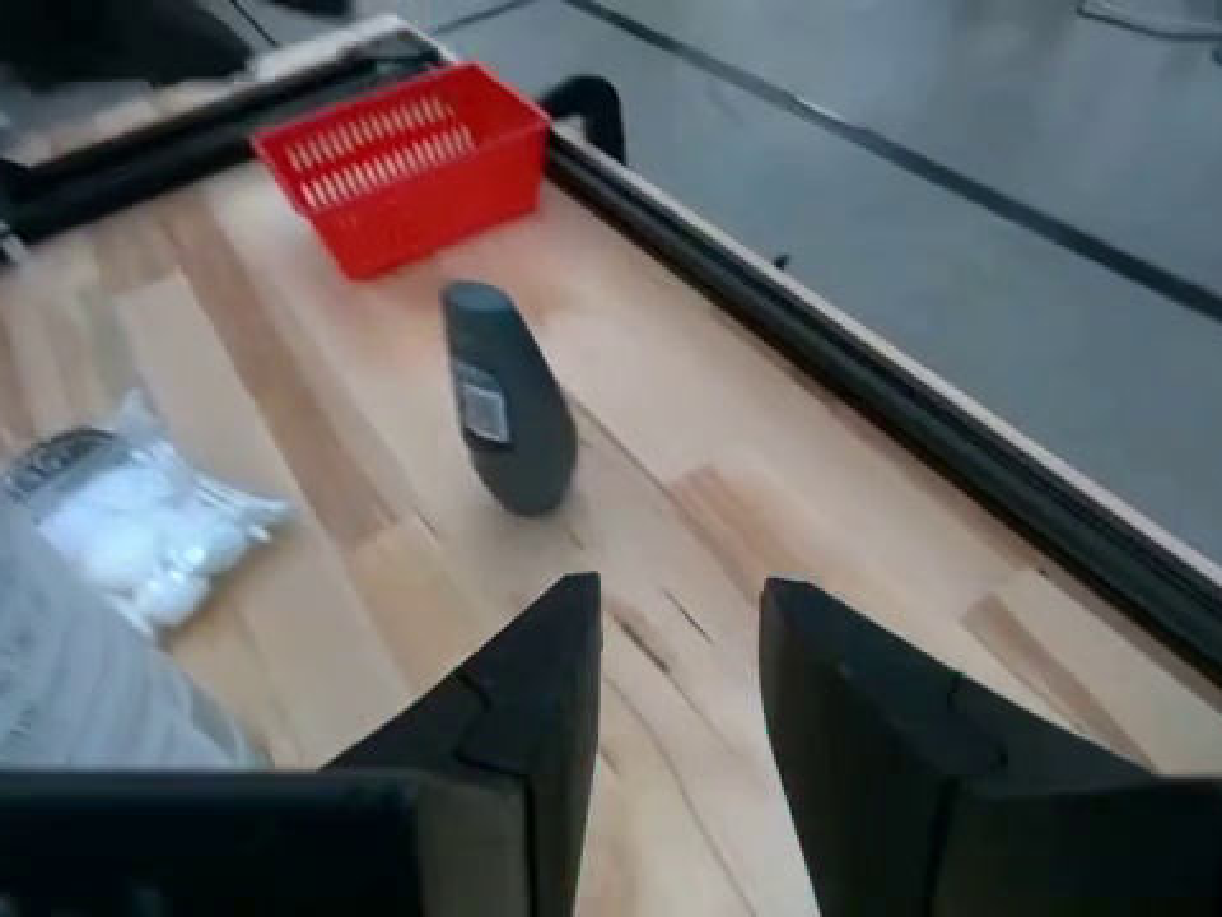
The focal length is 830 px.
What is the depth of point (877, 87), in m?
2.402
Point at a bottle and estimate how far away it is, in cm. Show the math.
Location: (507, 396)
Opposite edges: (456, 411), (553, 379)
Span in pixels = sqrt((553 - 456)^2 + (411 - 379)^2) = 102 px
Physical span: about 3.9 cm
Depth = focal length * physical span / span in pixels = 830 * 3.9 / 102 = 31.7 cm
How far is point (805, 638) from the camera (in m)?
0.086
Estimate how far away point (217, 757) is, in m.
0.262
